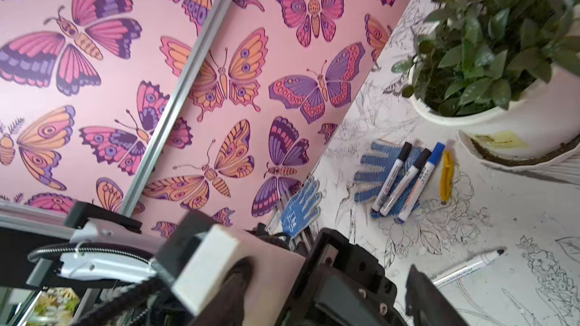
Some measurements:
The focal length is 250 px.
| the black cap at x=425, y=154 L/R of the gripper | right |
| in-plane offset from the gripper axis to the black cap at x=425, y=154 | 16.9cm right, 11.3cm down |
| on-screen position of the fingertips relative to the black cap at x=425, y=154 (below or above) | below |
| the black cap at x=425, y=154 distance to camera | 41.6cm |
